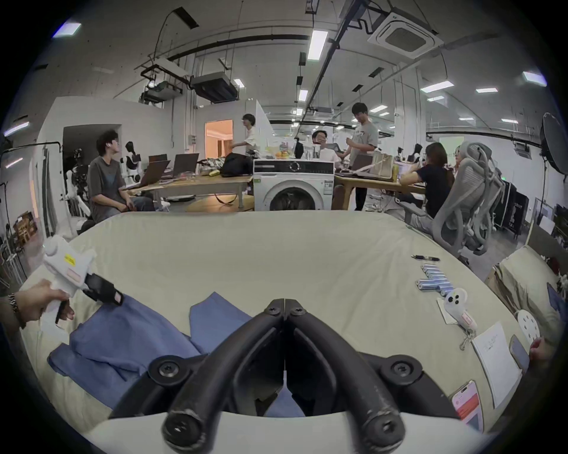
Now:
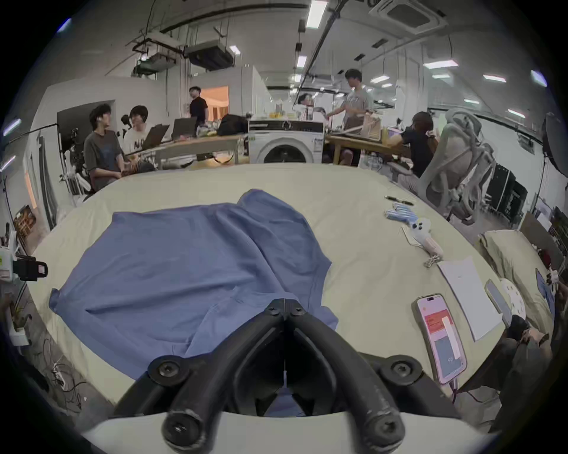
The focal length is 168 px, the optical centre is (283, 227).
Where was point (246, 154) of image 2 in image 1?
[250, 194]
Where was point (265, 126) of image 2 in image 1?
[272, 168]
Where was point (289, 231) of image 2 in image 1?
hidden
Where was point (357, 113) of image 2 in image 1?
[365, 149]
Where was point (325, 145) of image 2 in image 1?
[335, 187]
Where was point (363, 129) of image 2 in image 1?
[373, 168]
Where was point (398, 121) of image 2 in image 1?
[399, 150]
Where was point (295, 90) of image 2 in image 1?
[296, 124]
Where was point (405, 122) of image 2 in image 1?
[406, 151]
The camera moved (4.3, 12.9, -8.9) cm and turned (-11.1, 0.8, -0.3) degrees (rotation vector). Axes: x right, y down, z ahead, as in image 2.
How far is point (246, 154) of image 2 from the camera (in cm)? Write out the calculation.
Match in image 1: (250, 194)
Lens distortion: small
With the camera's turn undone = (250, 194) rotated by (11.1, -0.8, 0.3) degrees = (246, 158)
Parallax in y = 158 − 154 = 4 px, too small to triangulate
Depth by eye ≈ 128.4 cm
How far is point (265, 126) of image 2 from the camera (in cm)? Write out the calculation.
Match in image 1: (272, 168)
Lens distortion: too large to triangulate
Depth by eye ≈ 112.3 cm
